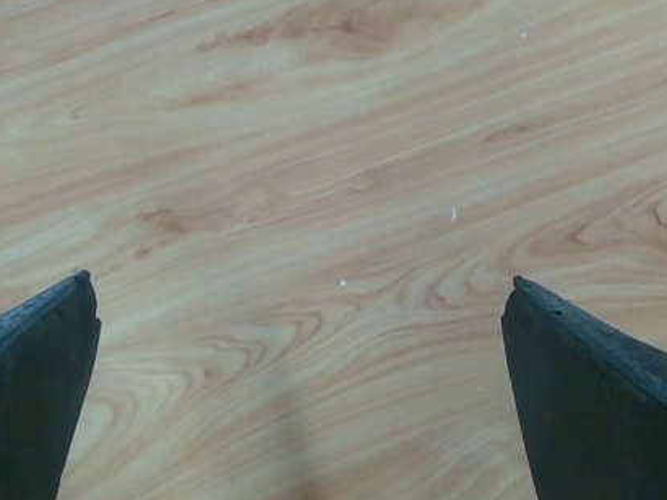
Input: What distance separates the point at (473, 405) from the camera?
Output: The depth is 303 mm.
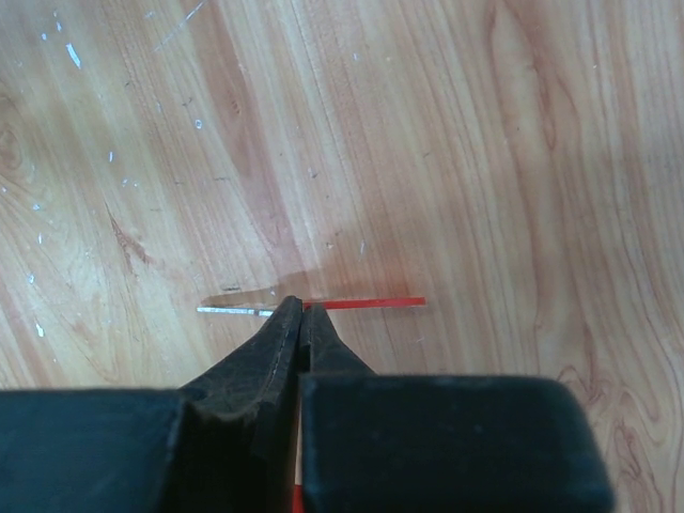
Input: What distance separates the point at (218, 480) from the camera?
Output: The depth is 51 mm.
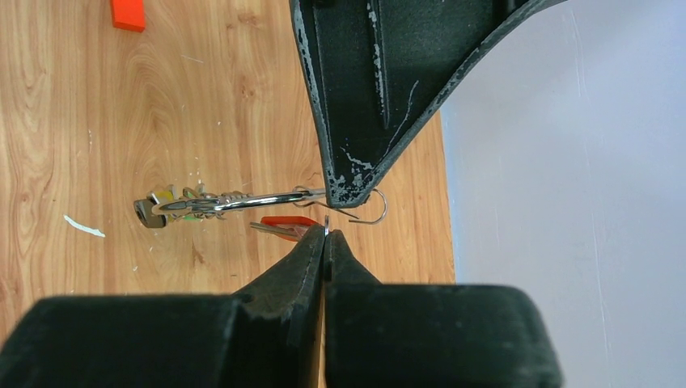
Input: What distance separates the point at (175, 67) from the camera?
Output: The depth is 353 mm.
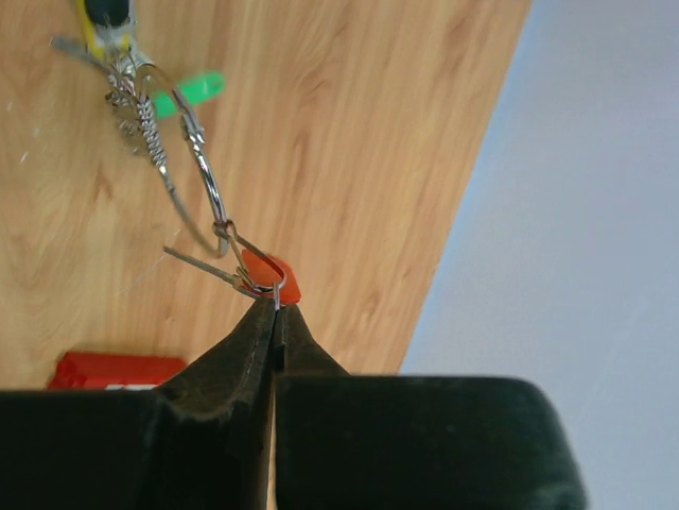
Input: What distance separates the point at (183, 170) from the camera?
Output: The depth is 285 mm.
